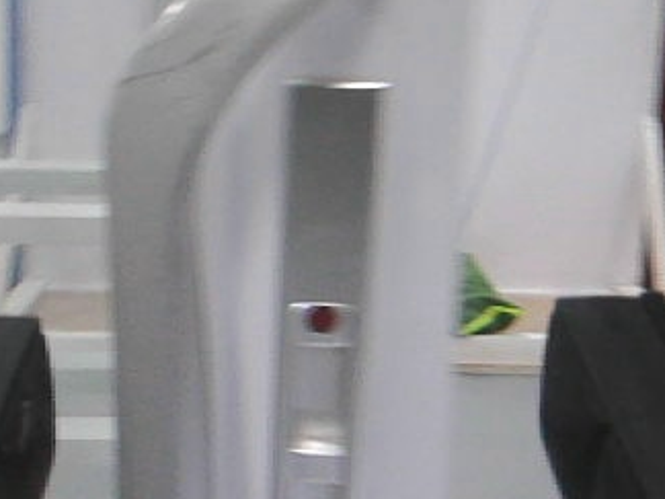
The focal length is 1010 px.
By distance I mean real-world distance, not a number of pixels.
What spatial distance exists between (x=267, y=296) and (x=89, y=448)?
6.7 cm

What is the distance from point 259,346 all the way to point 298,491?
0.046m

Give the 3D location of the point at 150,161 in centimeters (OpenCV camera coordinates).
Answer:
(-4.2, -2.0, 23.5)

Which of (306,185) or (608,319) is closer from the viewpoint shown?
(608,319)

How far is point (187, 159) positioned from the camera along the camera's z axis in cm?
23.6

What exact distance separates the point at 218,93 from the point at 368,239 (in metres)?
0.078

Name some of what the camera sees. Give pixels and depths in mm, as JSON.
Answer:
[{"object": "handle", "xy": [152, 196], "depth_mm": 237}]

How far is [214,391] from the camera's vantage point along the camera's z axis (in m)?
0.298

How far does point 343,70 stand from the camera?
274mm

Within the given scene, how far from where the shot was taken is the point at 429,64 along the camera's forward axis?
28.1cm

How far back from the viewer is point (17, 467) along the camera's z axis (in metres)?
0.106

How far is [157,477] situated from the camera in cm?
26.3

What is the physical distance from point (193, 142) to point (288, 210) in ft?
0.178

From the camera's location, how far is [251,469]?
307mm

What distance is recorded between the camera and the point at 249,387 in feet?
0.984

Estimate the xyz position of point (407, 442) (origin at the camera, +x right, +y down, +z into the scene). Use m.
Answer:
(0.022, 0.056, 0.314)

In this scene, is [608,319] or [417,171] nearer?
[608,319]
